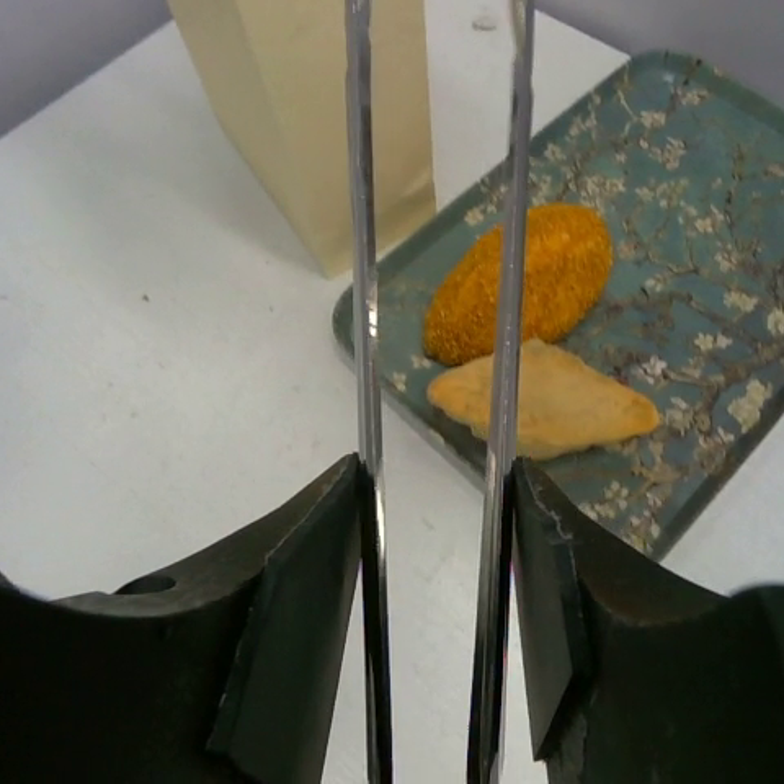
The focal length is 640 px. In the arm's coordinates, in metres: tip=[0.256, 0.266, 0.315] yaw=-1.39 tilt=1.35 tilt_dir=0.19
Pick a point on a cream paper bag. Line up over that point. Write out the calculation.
Cream paper bag: pixel (270, 57)
Going straight down, the gripper lands at: (465, 632)
Gap right in the image ≈ -0.107 m
Gap up in the image ≈ 0.280 m
Image right, in the arm's axes = (cos(yaw), sin(yaw)) = (cos(-1.39), sin(-1.39)) = (0.180, -0.984)
Image up, in the arm's axes = (-sin(yaw), cos(yaw)) = (0.984, 0.180)
Move = gap right × image right + gap up × image up = -0.107 × (0.180, -0.984) + 0.280 × (0.984, 0.180) = (0.256, 0.156) m
New position = tip + move = (0.256, 0.266) + (0.256, 0.156) = (0.512, 0.422) m
Distance to move = √(0.256² + 0.156²) = 0.300 m
Lined up to begin with (within 0.02 m)? 0.300 ≥ 0.02, so no
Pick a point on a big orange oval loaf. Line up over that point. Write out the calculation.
Big orange oval loaf: pixel (567, 236)
Going straight down, the gripper lands at: (465, 632)
Gap right in the image ≈ 0.076 m
Gap up in the image ≈ 0.269 m
Image right, in the arm's axes = (cos(yaw), sin(yaw)) = (cos(-1.39), sin(-1.39)) = (0.180, -0.984)
Image up, in the arm's axes = (-sin(yaw), cos(yaw)) = (0.984, 0.180)
Move = gap right × image right + gap up × image up = 0.076 × (0.180, -0.984) + 0.269 × (0.984, 0.180) = (0.278, -0.026) m
New position = tip + move = (0.256, 0.266) + (0.278, -0.026) = (0.534, 0.240) m
Distance to move = √(0.278² + (-0.026)²) = 0.279 m
Lined up to begin with (within 0.02 m)? 0.279 ≥ 0.02, so no
